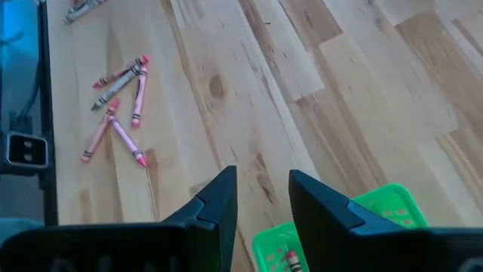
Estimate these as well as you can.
Prompt: To keep clear of the pink crayon located at (94, 140), which way should the gripper head, right or left, from the camera's view?
Response: right

Prompt: Should a person facing the camera turn right to look at the pink crayon located at (94, 140)?
Response: yes

